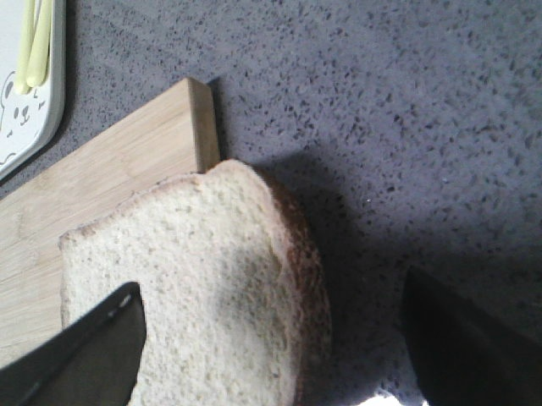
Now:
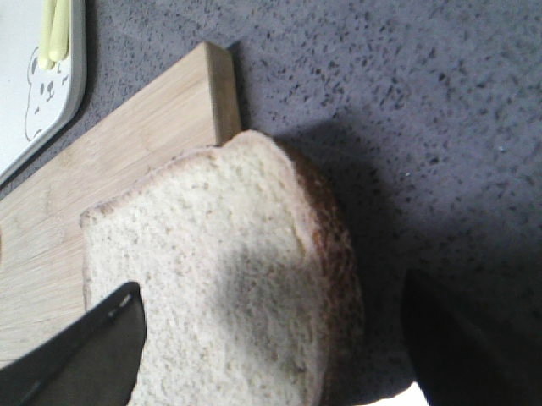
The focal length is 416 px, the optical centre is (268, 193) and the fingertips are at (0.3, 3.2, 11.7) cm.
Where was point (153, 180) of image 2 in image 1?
[137, 203]
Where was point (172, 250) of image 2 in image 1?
[154, 270]
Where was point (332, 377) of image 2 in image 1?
[304, 380]
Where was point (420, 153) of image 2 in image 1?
[379, 182]
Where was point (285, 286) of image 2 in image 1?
[262, 300]
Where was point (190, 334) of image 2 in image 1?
[171, 348]
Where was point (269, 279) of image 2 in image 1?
[248, 293]
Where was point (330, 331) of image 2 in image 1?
[302, 338]
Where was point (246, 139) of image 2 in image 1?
[228, 167]
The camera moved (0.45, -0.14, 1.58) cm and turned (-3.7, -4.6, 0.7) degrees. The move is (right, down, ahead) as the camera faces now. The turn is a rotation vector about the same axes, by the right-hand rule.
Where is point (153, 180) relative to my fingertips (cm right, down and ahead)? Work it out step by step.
Same point in image 1: (137, 203)
Lens distortion: small
Corrected for the turn = (137, 203) rotated by (3.7, 4.6, -0.7) degrees = (173, 178)
Parallax in x = 173 - 153 = 20 px
Pixels from centre = 173 - 268 = -95 px
Depth = (focal length * move right - pixels from centre * move ahead) / parallax = (416 * 0.45 - (-95) * 1.58) / 20 = (187.2 - (-150.1)) / 20 = 337.3 / 20 = 16.9 cm
Right of the camera = (x - centre x) * depth / focal length = (153 - 268) * 16.9 / 416 = -4.7 cm
Down from the camera = (y - centre y) * depth / focal length = (180 - 193) * 16.9 / 416 = -0.5 cm
Offset = (right, down, depth) - fingertips = (-4.7, -0.5, 16.9) - (0.3, 3.2, 11.7) = (-5.0, -3.7, 5.2) cm
Is that point where the fingertips would close? no
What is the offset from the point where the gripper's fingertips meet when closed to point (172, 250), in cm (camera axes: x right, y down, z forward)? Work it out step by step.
Same point in image 1: (154, 270)
Lens distortion: small
Corrected for the turn = (154, 270) rotated by (3.7, 4.6, -0.7) degrees = (191, 242)
Parallax in x = 191 - 172 = 19 px
Pixels from centre = 191 - 268 = -77 px
Depth = (focal length * move right - pixels from centre * move ahead) / parallax = (416 * 0.45 - (-77) * 1.58) / 19 = (187.2 - (-121.66)) / 19 = 308.86 / 19 = 16.3 cm
Right of the camera = (x - centre x) * depth / focal length = (172 - 268) * 16.3 / 416 = -3.8 cm
Down from the camera = (y - centre y) * depth / focal length = (250 - 193) * 16.3 / 416 = 2.2 cm
Offset = (right, down, depth) - fingertips = (-3.8, 2.2, 16.3) - (0.3, 3.2, 11.7) = (-4.1, -1.0, 4.6) cm
Is that point where the fingertips would close? no
